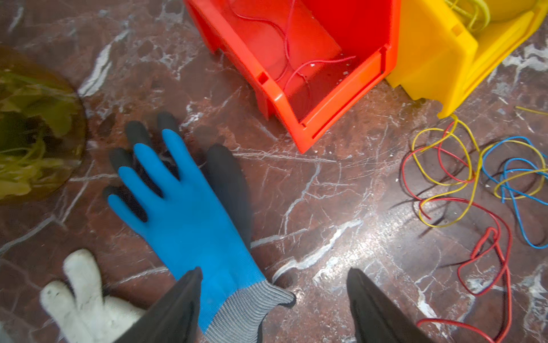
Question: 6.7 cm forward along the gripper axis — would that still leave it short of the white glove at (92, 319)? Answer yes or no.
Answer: No

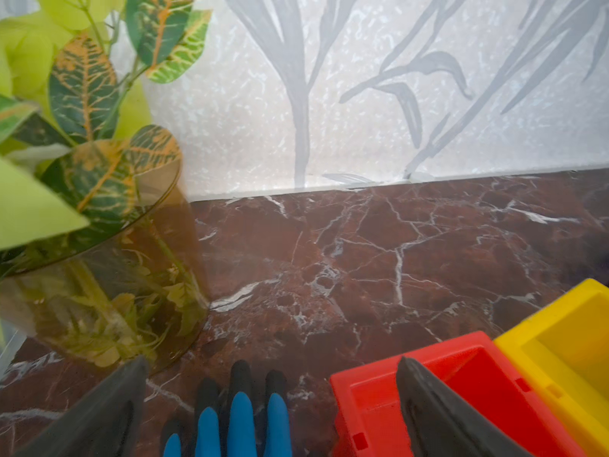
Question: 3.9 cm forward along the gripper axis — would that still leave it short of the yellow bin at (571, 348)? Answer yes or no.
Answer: Yes

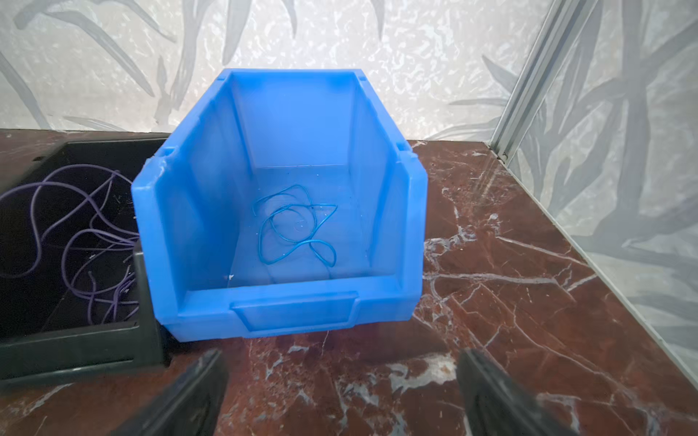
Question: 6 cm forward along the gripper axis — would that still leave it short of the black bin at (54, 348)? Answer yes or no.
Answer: No

